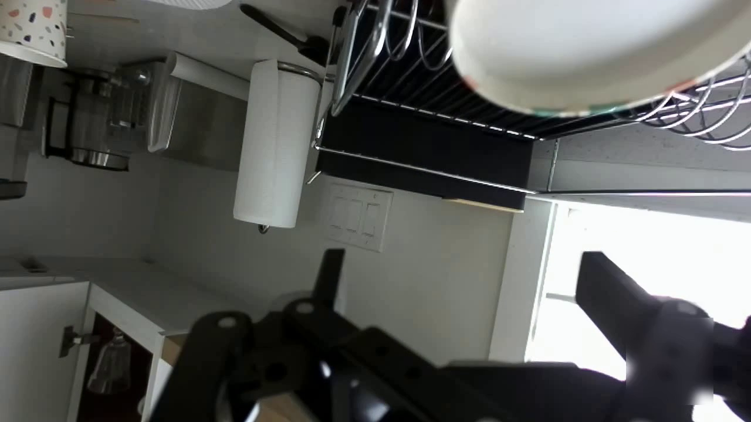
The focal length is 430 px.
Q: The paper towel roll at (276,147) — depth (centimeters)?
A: About 76.3 centimeters.
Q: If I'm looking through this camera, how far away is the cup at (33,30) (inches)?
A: That's 20.7 inches.
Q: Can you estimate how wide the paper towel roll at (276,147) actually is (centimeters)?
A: About 11.7 centimeters.
